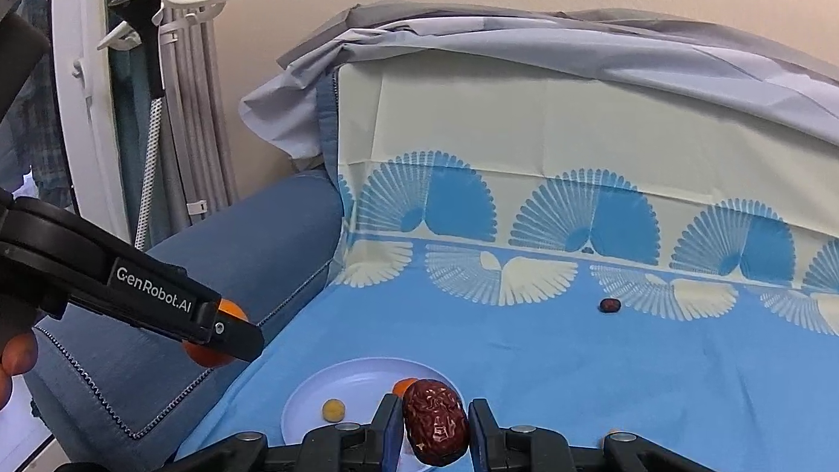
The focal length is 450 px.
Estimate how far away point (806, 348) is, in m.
0.520
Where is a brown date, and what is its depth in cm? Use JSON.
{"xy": [435, 419], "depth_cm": 12.7}
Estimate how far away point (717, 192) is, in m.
0.680
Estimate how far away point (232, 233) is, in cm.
61.8
